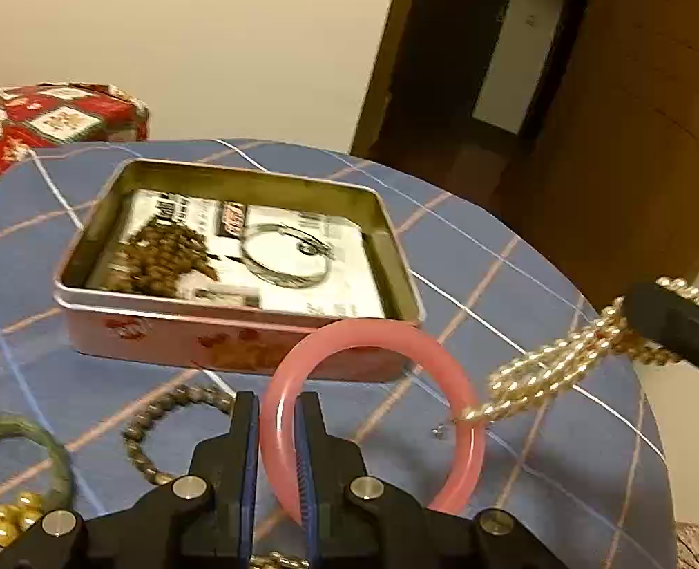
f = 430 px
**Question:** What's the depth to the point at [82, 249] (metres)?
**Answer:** ~0.211 metres.

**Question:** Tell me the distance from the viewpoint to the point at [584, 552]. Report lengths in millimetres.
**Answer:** ~184 millimetres.

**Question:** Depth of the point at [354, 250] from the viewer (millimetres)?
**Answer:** ~336 millimetres.

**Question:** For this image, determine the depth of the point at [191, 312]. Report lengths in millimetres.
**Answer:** ~194 millimetres.

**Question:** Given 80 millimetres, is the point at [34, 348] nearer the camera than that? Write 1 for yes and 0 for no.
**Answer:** 0

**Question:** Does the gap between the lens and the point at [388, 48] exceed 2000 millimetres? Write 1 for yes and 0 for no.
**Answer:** 0

